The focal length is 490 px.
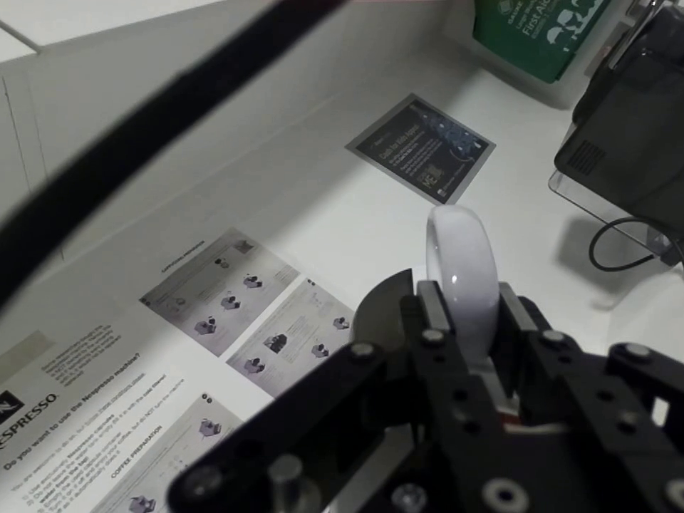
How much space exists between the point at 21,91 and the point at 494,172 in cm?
81.5

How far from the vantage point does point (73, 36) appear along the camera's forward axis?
0.408 metres

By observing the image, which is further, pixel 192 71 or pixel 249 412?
pixel 192 71

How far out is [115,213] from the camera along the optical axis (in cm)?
61.4

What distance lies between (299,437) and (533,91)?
1380 mm

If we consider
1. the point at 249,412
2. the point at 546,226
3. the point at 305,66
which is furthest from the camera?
the point at 546,226

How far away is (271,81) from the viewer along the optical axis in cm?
75.4

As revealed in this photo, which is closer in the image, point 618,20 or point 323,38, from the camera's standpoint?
point 323,38

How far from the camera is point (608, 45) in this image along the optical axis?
1.144 metres

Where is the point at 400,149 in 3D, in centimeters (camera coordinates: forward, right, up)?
(94.0, 11.5, 20.8)

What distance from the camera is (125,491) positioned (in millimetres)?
459

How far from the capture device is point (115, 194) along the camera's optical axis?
0.595m

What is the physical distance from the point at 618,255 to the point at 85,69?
80.7 cm

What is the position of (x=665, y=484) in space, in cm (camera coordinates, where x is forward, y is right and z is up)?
(6.8, 4.7, -3.3)

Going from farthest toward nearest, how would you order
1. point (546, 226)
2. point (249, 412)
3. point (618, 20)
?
point (618, 20)
point (546, 226)
point (249, 412)

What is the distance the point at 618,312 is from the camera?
0.777 meters

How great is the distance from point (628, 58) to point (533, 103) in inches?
27.12

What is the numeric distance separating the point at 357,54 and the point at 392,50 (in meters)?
0.180

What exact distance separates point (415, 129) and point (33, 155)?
71.5 centimetres

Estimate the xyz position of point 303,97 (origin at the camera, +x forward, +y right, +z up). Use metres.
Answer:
(0.870, -0.066, 0.282)

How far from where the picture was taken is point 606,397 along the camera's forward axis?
95 millimetres

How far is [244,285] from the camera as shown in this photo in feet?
2.095

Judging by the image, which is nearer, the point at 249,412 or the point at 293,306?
the point at 249,412
